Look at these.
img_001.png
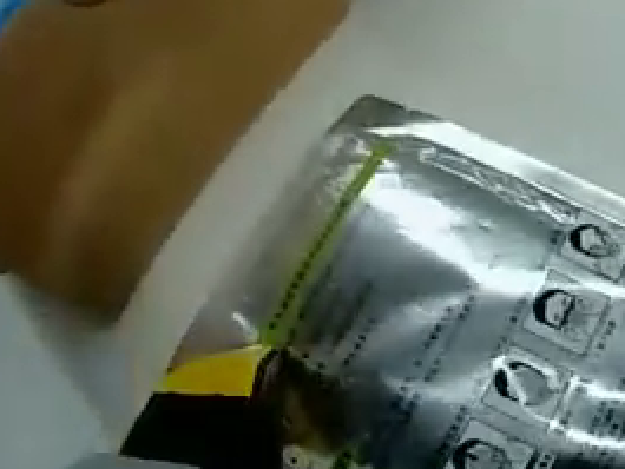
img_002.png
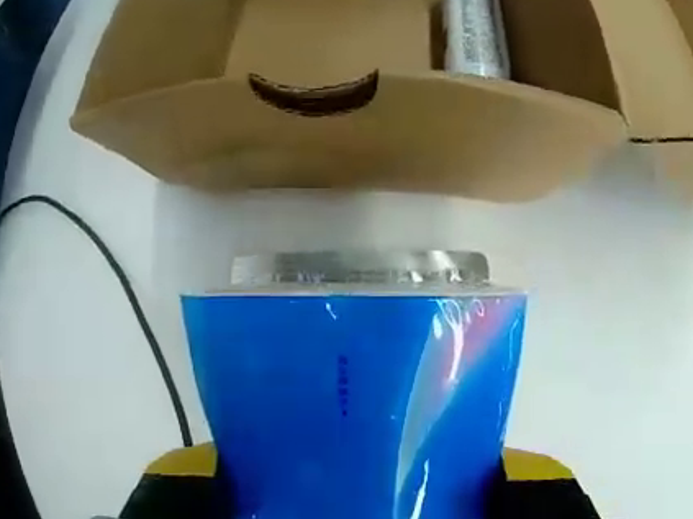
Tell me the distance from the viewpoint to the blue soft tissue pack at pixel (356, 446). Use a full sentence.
In this image, the depth of the blue soft tissue pack at pixel (356, 446) is roughly 70 millimeters.

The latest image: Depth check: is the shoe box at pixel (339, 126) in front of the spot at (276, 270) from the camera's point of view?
Yes

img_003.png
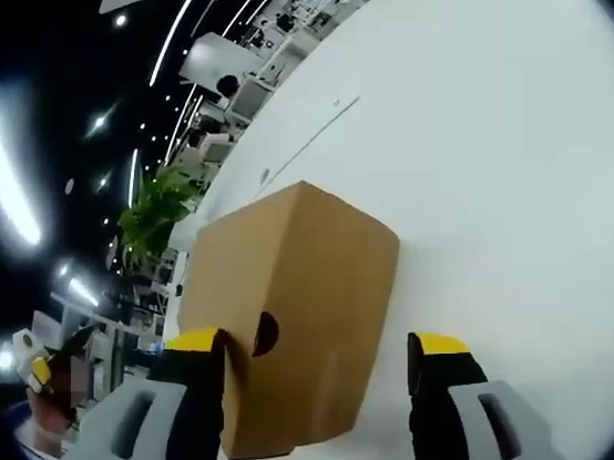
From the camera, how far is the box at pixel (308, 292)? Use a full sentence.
The distance between the lens and the box at pixel (308, 292) is 112 millimeters.

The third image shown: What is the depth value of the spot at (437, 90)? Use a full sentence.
Seen from the camera, the spot at (437, 90) lies at a depth of 173 millimeters.

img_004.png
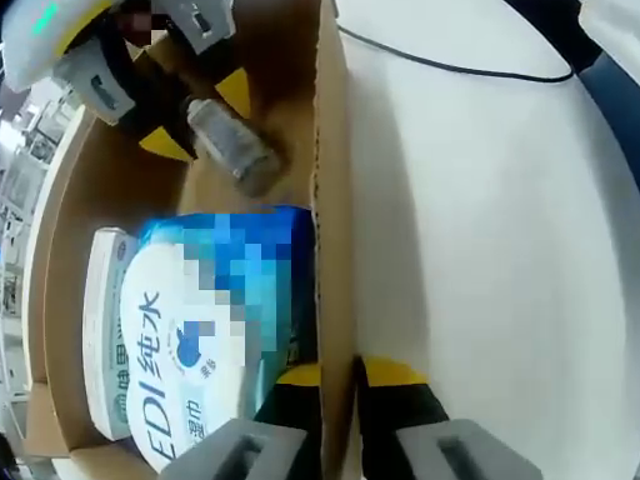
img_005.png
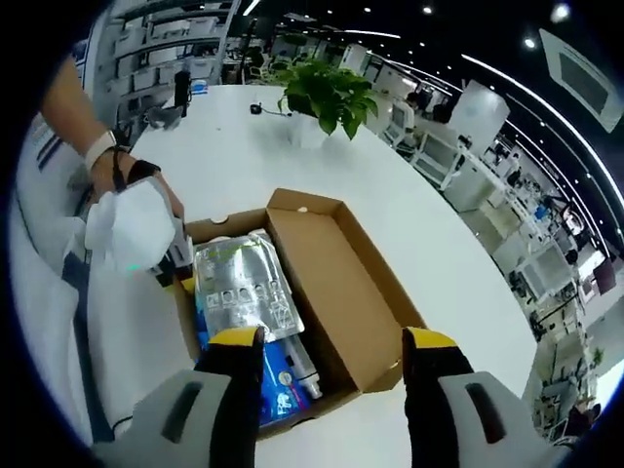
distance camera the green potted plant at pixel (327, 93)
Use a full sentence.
The distance from the camera to the green potted plant at pixel (327, 93) is 509 millimeters.

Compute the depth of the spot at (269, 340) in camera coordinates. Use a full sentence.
Seen from the camera, the spot at (269, 340) lies at a depth of 216 millimeters.

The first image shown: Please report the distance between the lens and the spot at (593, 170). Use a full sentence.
The distance between the camera and the spot at (593, 170) comes out to 128 millimeters.

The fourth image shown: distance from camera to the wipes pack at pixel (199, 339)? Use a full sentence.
The wipes pack at pixel (199, 339) appears at a camera distance of 79 millimeters.

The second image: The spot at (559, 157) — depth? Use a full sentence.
Looking through the camera, the spot at (559, 157) is about 87 millimeters away.

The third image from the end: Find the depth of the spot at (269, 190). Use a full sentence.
From the lens, the spot at (269, 190) is about 419 millimeters away.

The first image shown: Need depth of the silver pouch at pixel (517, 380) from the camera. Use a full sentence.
Relative to the camera, the silver pouch at pixel (517, 380) sits at a depth of 110 millimeters.

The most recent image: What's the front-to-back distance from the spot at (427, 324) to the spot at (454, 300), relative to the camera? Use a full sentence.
Seen from the camera, the spot at (454, 300) lies further off than the spot at (427, 324) by about 64 millimeters.

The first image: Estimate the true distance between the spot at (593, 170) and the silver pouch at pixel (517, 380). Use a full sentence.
The spot at (593, 170) and the silver pouch at pixel (517, 380) sit about 67 millimeters from each other.

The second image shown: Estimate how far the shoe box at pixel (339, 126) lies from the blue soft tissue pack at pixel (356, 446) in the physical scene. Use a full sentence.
Going straight from the blue soft tissue pack at pixel (356, 446) to the shoe box at pixel (339, 126) covers 81 millimeters.

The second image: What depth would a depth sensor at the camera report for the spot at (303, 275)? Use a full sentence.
The z-distance from the camera to the spot at (303, 275) is 156 millimeters.

